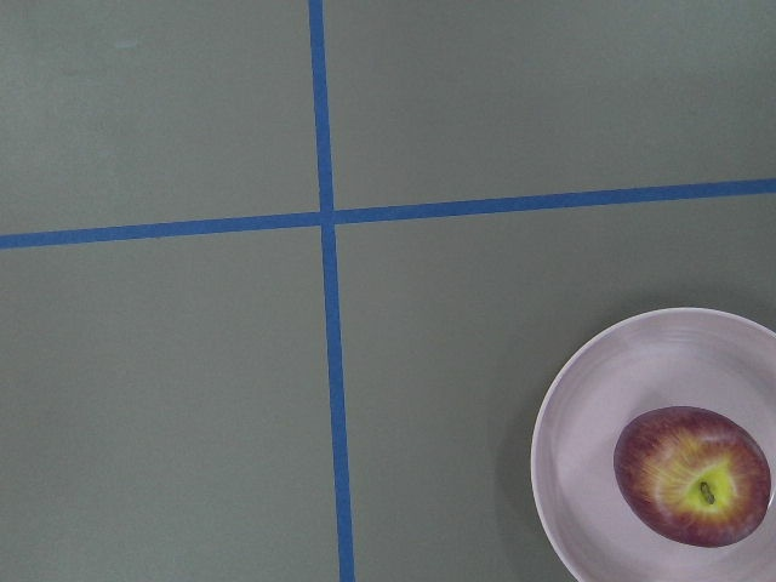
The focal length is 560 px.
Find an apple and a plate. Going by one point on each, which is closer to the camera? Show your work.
Apple: at (691, 472), depth ≈ 30.6 cm
Plate: at (691, 357), depth ≈ 37.5 cm
Depths: 30.6 < 37.5
Closer to the camera: apple
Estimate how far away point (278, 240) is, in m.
0.40
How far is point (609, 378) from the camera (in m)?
0.38
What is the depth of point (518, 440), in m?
0.38
